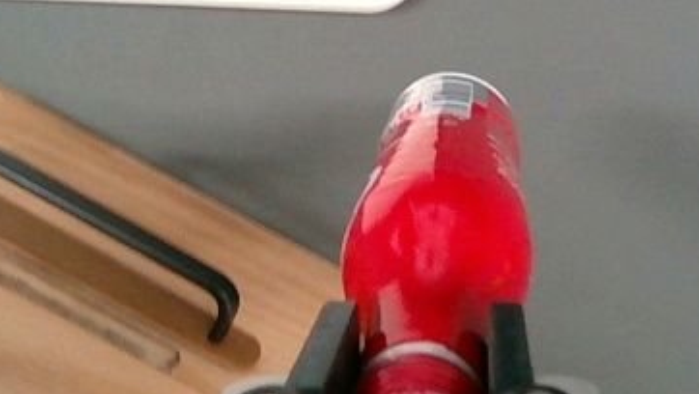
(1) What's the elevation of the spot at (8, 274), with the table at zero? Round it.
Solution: 0.15 meters
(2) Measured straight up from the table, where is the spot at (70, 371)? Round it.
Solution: 0.19 meters
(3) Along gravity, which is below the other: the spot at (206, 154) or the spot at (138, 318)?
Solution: the spot at (206, 154)
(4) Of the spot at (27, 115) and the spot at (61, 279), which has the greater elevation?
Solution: the spot at (61, 279)
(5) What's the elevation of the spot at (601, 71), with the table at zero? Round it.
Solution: 0.00 meters
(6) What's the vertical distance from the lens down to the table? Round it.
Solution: 0.47 meters
